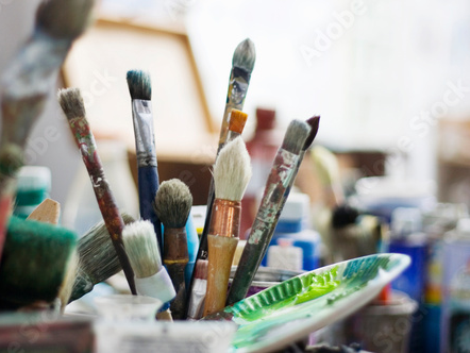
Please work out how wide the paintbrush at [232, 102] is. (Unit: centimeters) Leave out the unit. 2.0
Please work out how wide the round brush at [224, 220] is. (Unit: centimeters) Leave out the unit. 2.5
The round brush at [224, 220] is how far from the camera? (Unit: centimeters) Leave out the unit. 74.1
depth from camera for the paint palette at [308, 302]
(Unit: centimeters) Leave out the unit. 70.5
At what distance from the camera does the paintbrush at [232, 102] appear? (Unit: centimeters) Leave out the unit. 79.2
